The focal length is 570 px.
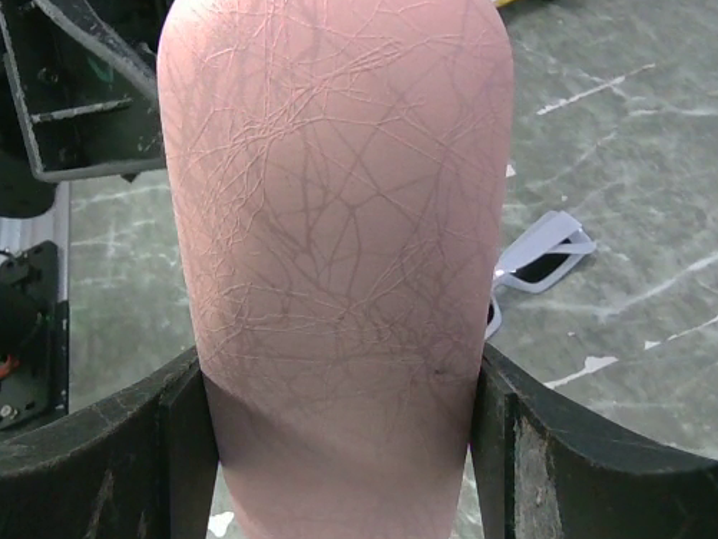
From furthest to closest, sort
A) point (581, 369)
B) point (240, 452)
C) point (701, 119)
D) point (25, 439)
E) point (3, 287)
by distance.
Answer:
point (3, 287) → point (701, 119) → point (581, 369) → point (240, 452) → point (25, 439)

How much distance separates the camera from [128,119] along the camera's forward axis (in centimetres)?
20.5

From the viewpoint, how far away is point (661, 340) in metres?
0.367

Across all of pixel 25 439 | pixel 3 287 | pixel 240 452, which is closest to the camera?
pixel 25 439

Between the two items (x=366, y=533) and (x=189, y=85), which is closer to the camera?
(x=189, y=85)

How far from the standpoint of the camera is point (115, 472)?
0.087 meters

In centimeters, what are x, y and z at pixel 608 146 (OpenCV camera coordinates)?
(20.2, -9.9, 45.2)

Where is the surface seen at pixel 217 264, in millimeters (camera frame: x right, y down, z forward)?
(-26, -1, 105)

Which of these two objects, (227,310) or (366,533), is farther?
(366,533)

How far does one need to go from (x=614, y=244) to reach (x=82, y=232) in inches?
20.70

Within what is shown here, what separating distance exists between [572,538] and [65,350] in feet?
1.814

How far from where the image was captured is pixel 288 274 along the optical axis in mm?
102

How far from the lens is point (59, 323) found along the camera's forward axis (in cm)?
54.9

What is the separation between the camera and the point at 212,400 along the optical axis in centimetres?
12.6

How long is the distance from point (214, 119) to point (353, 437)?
6.8cm

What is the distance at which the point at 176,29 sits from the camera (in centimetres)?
9.1

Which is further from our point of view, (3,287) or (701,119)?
(3,287)

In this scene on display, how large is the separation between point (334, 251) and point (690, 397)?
33.4cm

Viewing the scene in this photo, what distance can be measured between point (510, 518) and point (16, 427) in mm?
523

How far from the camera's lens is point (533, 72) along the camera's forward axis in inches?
20.31

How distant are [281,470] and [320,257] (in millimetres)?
54

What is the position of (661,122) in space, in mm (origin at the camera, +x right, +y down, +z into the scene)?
(243, -118, 447)

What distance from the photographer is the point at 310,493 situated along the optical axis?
0.125 meters
